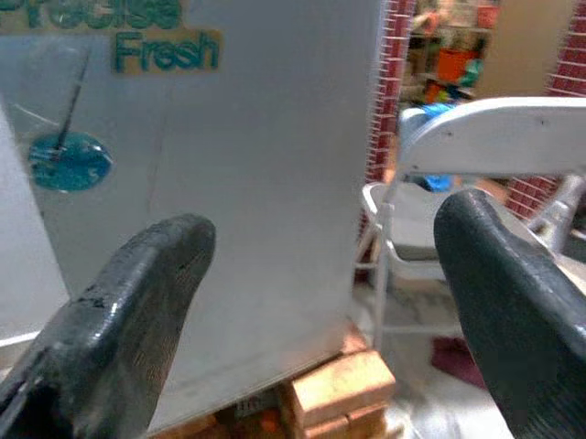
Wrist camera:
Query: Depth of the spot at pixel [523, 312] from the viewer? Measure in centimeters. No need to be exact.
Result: Approximately 7 centimeters.
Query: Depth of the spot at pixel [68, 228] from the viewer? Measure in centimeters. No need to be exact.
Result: Approximately 42 centimeters.
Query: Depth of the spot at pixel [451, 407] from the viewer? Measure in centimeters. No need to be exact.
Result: Approximately 94 centimeters.
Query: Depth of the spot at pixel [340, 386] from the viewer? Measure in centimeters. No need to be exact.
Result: Approximately 76 centimeters.
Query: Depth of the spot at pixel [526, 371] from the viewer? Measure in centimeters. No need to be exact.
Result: Approximately 7 centimeters.
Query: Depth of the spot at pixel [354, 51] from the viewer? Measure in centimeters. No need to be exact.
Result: Approximately 50 centimeters.
